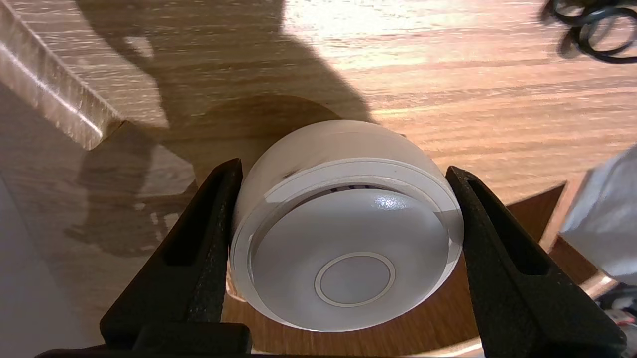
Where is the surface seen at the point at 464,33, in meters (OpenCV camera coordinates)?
(0.060, -0.062, 0.133)

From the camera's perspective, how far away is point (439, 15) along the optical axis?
0.129 meters

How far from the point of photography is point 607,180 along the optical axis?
0.500 meters

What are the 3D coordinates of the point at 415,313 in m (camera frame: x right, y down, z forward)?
(0.088, 0.119, 0.293)

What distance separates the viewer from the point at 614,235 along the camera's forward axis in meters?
0.497

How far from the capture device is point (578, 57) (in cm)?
14.3

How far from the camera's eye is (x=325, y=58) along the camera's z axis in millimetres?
135

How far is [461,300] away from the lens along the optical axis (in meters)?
0.296

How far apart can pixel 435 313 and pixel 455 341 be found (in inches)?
1.11

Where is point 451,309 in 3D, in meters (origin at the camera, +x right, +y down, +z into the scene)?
(0.120, 0.115, 0.292)

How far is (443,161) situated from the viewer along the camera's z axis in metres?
0.169

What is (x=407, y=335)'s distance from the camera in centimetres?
27.9

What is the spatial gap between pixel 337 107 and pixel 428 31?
0.049 metres

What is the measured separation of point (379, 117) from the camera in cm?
15.2
